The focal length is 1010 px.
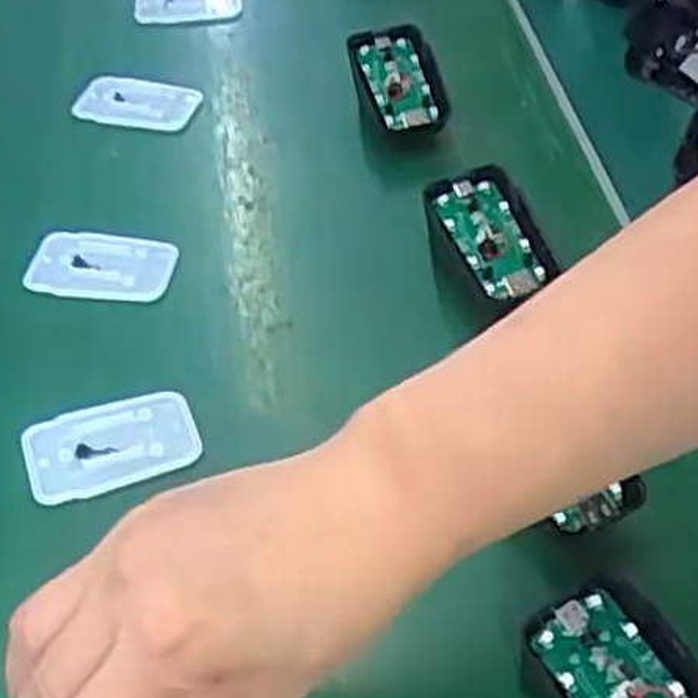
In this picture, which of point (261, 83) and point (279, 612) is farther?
point (261, 83)

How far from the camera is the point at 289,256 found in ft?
1.633

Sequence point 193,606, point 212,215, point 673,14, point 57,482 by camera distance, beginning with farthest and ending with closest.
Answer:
1. point 673,14
2. point 212,215
3. point 57,482
4. point 193,606

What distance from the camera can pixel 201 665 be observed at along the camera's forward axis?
0.811ft

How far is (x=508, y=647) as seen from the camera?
37.9 centimetres

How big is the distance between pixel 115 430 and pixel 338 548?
0.593ft

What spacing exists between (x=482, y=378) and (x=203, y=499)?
0.083 m

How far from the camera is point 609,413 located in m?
0.266

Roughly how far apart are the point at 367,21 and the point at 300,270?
213mm

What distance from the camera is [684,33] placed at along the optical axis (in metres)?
0.584

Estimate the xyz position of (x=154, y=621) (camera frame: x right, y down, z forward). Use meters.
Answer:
(-0.048, 0.067, 0.244)

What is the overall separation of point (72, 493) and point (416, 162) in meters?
0.264

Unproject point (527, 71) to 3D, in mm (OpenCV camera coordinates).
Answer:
(105, -164, 610)

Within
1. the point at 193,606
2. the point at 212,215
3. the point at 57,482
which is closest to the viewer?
the point at 193,606

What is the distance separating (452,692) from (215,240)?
0.245m

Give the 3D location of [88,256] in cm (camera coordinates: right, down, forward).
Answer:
(-12.6, -4.5, 48.4)

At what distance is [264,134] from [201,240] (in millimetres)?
97

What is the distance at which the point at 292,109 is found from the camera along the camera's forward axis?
589mm

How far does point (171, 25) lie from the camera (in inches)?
25.50

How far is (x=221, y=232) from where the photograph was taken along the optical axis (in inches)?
19.88

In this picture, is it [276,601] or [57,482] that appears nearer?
[276,601]

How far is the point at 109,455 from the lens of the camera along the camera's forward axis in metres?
0.403

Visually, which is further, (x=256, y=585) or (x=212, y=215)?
(x=212, y=215)
